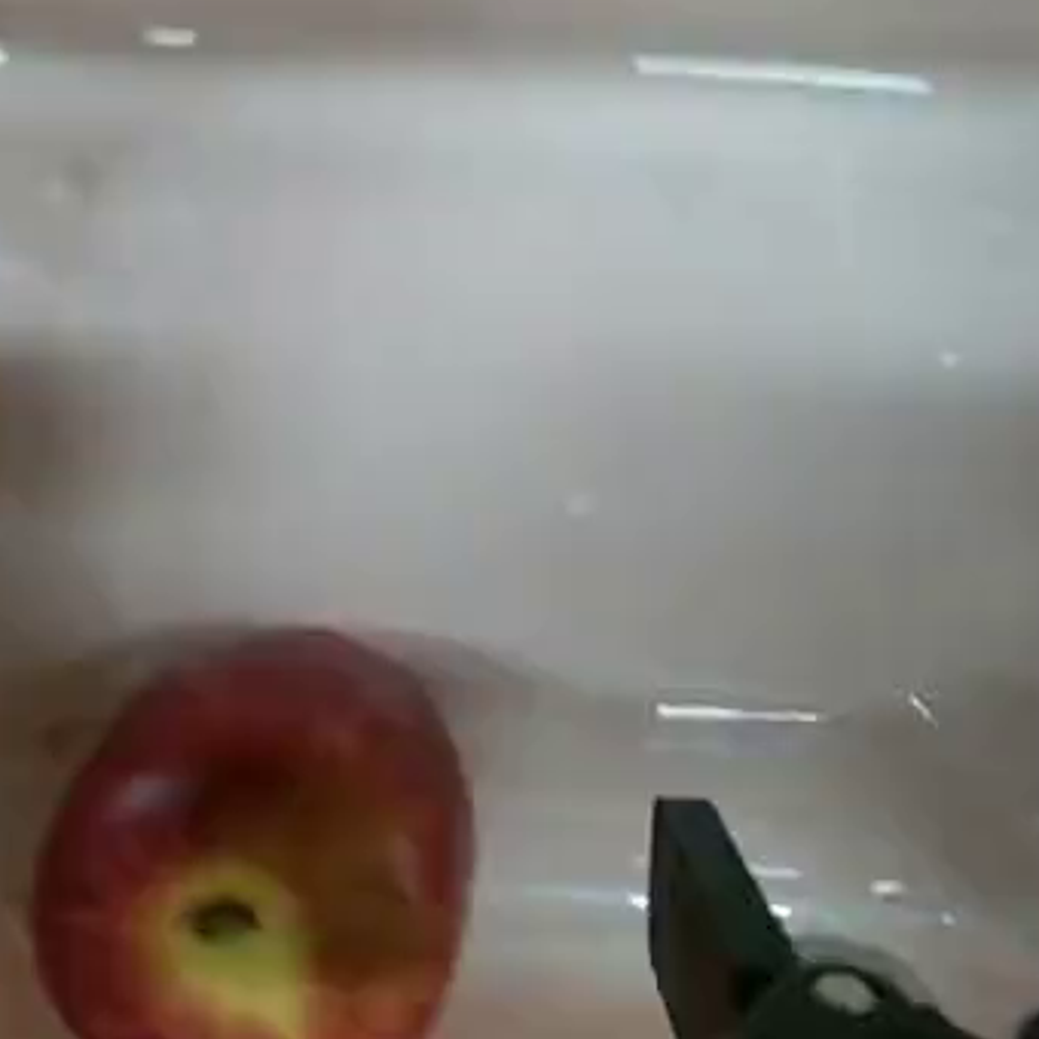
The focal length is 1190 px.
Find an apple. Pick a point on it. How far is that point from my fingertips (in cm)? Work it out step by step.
Where the fingertips would meet: pixel (318, 817), depth ≈ 15.6 cm
Apple: pixel (249, 906), depth ≈ 18.4 cm
Forward = object depth - fingertip depth = 18.4 - 15.6 = 2.8 cm
Right of the fingertips ≈ -1.2 cm
Down from the fingertips ≈ 2.3 cm
Total distance = √(forward² + right² + down²) = √(2.8² + (-1.2)² + 2.3²) = 3.8 cm
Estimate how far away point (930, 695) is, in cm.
24.1
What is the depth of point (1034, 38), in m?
0.198
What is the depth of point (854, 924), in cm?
25.0
